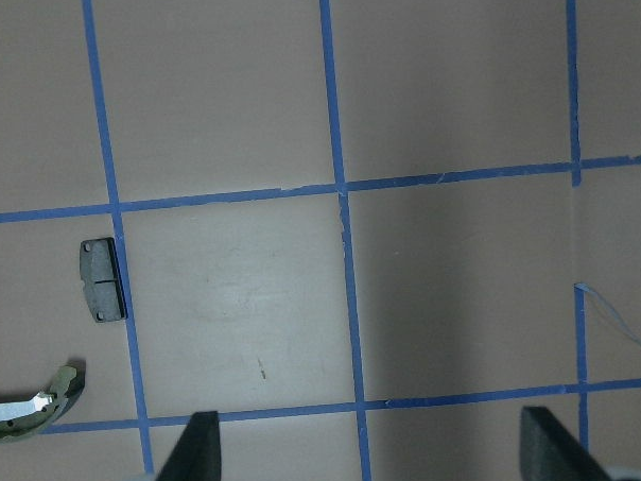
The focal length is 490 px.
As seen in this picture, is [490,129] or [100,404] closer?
[490,129]

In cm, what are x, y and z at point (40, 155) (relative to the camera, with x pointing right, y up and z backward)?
(-29.3, 8.9, -52.1)

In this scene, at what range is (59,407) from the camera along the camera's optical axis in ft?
1.706

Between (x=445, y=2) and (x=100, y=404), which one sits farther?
(x=100, y=404)

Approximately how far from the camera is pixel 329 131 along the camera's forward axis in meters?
0.508

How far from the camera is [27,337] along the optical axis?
0.543 meters

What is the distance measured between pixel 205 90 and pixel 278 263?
194 mm

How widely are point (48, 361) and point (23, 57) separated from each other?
1.060 ft

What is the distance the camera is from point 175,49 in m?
0.505

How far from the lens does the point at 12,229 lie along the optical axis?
530 mm

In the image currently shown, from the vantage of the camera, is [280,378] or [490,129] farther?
[280,378]

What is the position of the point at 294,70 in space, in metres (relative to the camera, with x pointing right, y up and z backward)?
(-0.026, 0.173, -0.503)

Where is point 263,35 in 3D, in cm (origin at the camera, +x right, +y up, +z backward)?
(-5.7, 20.7, -50.0)

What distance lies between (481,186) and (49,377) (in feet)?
1.679

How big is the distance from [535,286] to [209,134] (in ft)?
1.238

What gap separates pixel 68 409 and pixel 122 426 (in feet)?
0.206

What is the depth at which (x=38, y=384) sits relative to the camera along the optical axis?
1.798 ft

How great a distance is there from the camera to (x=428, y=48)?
496 mm

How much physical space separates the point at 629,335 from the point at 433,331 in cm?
21.0

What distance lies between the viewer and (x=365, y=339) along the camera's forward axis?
1.739 ft

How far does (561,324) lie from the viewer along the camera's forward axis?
20.50 inches
